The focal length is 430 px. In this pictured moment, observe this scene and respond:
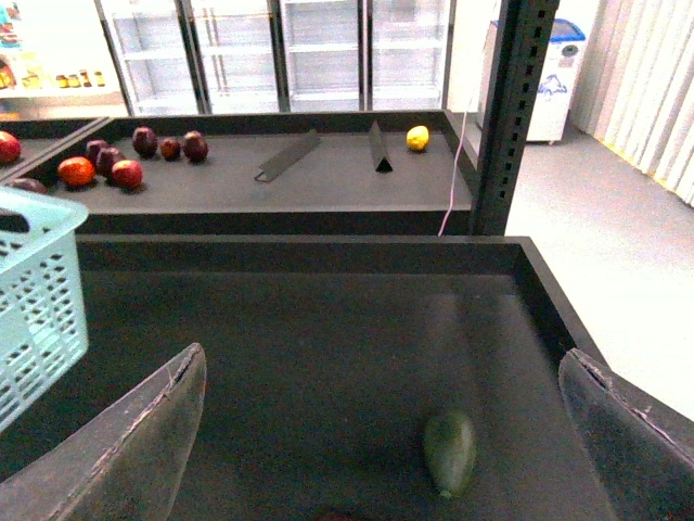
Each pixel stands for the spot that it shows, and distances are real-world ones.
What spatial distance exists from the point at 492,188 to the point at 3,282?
26.33 inches

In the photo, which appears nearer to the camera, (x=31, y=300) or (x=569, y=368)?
(x=569, y=368)

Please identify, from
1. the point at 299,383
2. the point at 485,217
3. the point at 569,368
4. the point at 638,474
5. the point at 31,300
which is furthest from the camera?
the point at 485,217

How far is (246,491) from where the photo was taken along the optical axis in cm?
46.9

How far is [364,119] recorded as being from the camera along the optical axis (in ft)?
4.71

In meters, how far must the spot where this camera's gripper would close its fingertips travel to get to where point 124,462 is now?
0.06

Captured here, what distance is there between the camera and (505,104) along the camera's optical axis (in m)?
0.65

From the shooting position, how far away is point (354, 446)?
0.51 metres

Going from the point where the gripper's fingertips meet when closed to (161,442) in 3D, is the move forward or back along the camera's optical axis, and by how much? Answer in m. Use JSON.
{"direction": "back", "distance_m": 0.022}

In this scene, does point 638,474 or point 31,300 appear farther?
point 31,300

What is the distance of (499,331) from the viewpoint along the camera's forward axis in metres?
0.68

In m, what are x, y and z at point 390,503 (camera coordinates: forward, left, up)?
(0.451, -0.046, -0.249)

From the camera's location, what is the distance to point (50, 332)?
1.524 feet

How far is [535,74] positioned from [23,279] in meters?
0.68

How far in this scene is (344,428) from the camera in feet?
1.74

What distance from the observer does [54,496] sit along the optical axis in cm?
5.8

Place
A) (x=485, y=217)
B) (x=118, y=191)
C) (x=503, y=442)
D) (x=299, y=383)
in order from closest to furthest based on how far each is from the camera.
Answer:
1. (x=503, y=442)
2. (x=299, y=383)
3. (x=485, y=217)
4. (x=118, y=191)

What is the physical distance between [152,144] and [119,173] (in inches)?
9.46

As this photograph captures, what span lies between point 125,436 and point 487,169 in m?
0.74

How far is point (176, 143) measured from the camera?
1.30m

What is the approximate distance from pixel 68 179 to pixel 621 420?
1358 mm

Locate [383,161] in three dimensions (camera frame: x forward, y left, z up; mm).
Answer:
(1185, -98, 287)

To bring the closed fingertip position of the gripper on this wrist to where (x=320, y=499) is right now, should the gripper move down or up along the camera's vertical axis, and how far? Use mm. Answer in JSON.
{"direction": "down", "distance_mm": 227}

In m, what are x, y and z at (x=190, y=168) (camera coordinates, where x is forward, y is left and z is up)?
(1.234, 0.450, 0.278)

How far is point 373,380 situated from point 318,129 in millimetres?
1066

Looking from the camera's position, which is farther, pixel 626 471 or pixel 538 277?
pixel 538 277

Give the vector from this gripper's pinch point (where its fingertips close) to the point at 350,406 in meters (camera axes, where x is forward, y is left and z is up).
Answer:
(0.457, 0.004, -0.159)
